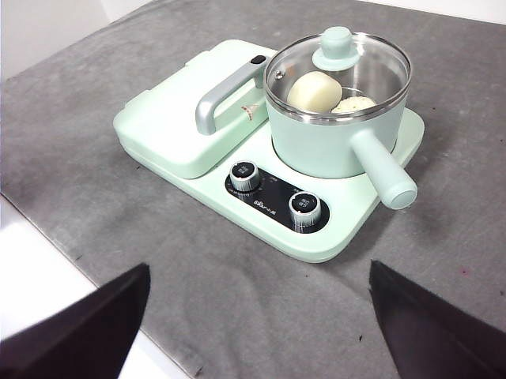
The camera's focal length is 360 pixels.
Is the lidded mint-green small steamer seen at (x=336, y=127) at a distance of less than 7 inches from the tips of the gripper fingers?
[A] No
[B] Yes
A
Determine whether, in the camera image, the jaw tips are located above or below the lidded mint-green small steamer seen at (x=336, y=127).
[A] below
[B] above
A
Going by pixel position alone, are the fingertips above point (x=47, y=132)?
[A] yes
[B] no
B
